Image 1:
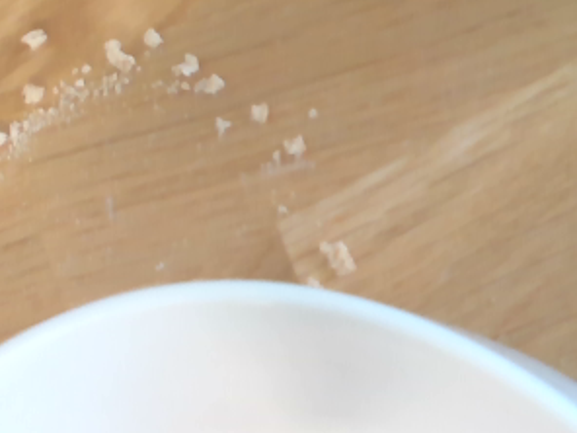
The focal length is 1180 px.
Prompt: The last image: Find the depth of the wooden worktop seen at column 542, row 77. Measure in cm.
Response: about 21.2 cm

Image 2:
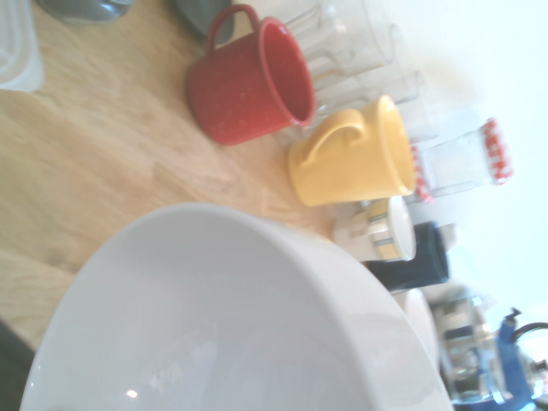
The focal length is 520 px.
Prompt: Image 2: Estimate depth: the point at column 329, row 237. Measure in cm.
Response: about 61.3 cm

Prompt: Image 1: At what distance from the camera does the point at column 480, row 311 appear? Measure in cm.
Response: about 20.9 cm

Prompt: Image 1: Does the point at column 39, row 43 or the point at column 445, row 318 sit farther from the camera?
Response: the point at column 39, row 43

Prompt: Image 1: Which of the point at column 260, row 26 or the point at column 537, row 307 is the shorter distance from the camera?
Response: the point at column 537, row 307

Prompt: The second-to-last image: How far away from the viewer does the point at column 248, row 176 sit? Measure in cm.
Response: about 23.2 cm

